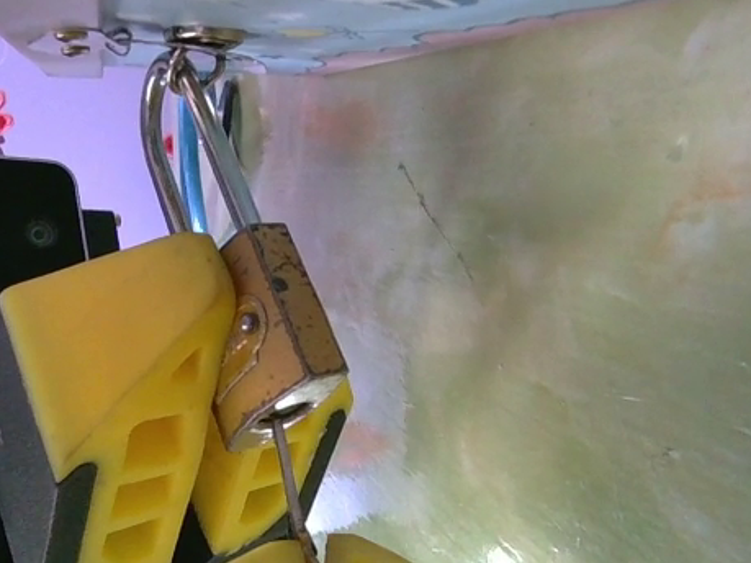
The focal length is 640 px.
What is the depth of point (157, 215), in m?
0.72
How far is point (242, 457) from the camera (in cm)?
11.4
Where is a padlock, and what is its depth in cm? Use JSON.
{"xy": [285, 362], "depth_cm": 8.9}
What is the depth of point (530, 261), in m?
0.10
